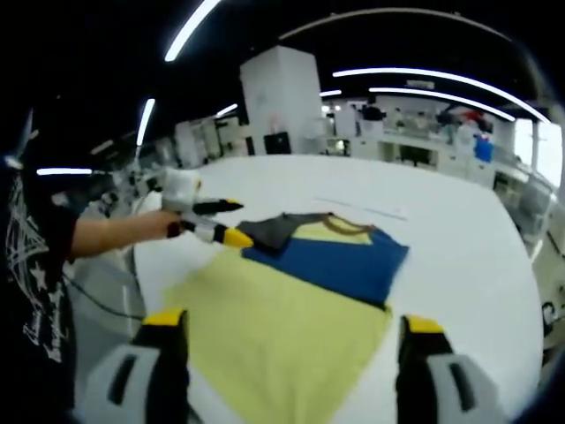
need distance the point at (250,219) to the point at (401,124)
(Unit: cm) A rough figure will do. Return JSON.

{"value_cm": 550}

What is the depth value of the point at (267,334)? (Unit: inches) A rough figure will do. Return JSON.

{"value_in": 9}

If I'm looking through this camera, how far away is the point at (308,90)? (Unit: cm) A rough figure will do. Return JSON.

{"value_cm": 260}

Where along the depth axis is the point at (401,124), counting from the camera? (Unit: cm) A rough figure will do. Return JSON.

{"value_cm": 391}

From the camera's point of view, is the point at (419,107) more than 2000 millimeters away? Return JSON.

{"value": true}

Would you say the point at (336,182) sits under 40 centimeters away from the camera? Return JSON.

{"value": false}

